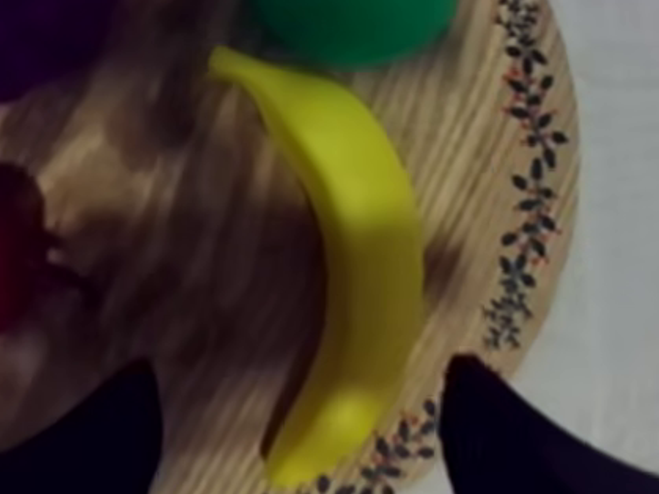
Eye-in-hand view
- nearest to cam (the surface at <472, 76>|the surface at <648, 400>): The surface at <472, 76>
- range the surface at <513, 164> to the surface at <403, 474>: 12.8 centimetres
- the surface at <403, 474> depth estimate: 22.7 centimetres
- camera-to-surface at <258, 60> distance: 20.1 centimetres
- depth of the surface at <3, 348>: 18.5 centimetres
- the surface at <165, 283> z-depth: 20.1 centimetres
